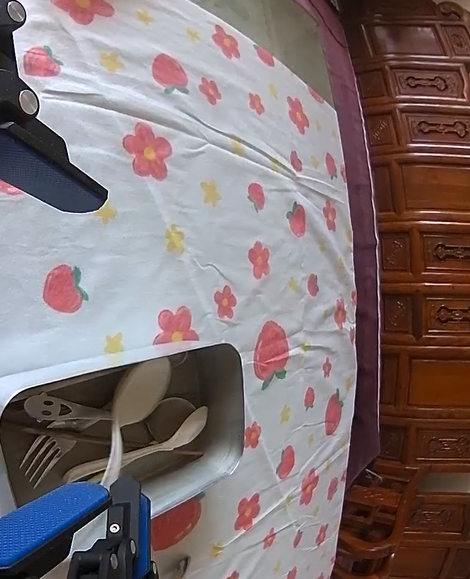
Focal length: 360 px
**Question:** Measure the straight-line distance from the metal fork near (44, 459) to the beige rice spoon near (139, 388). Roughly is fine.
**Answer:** Close to 9 centimetres.

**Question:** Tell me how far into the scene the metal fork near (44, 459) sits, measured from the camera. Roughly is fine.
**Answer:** Roughly 21 centimetres from the viewpoint.

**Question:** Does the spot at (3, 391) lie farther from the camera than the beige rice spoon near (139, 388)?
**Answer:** no

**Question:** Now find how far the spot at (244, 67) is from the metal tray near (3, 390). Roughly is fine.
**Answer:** Best guess: 48 centimetres.

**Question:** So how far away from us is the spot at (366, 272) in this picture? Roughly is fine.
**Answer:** It's 109 centimetres away.

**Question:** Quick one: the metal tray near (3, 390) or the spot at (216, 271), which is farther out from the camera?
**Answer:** The spot at (216, 271) is more distant.

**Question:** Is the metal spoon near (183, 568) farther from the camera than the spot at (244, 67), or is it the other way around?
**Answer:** The spot at (244, 67) is further.

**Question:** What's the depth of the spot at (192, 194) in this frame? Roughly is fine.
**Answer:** That's 35 centimetres.

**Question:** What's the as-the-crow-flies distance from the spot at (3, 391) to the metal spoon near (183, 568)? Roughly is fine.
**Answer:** Approximately 30 centimetres.

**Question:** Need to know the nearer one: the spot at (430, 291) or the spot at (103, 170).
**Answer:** The spot at (103, 170) is closer.

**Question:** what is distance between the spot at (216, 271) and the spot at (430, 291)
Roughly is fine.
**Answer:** They're about 107 centimetres apart.

